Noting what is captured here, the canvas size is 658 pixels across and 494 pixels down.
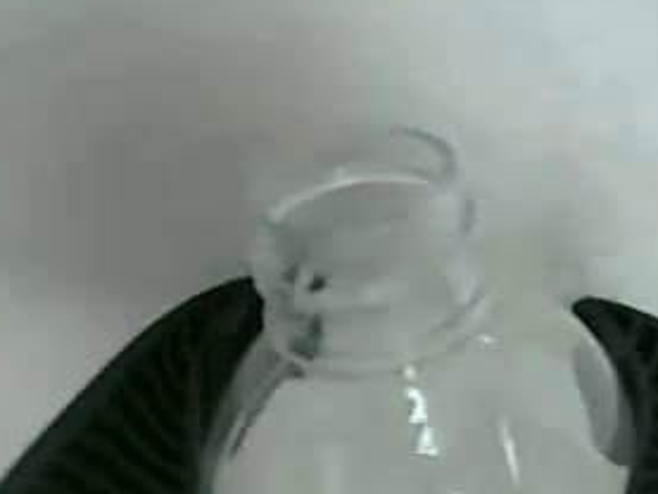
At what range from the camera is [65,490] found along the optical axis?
0.330ft

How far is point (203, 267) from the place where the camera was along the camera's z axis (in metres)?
0.15

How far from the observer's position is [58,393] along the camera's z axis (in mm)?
165

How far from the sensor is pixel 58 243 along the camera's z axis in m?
0.15

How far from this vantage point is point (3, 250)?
15.4 centimetres

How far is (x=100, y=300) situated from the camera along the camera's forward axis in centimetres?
15.6
